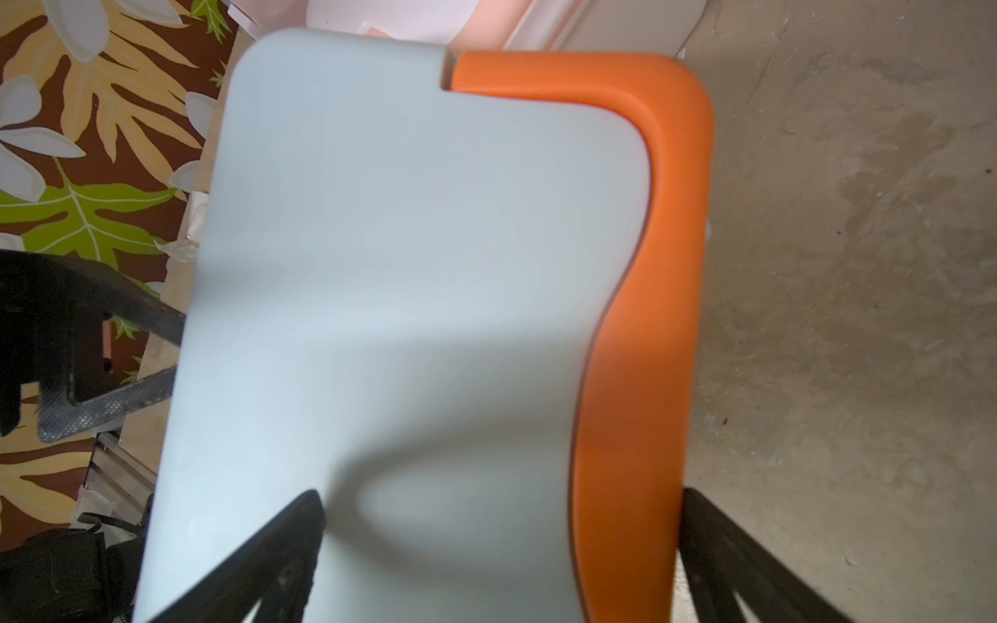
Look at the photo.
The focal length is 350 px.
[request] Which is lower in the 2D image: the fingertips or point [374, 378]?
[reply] the fingertips
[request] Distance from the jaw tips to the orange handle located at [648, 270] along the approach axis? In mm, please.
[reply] 19 millimeters
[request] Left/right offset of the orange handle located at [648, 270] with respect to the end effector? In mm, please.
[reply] right by 37 millimeters
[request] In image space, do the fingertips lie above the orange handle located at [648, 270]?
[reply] no
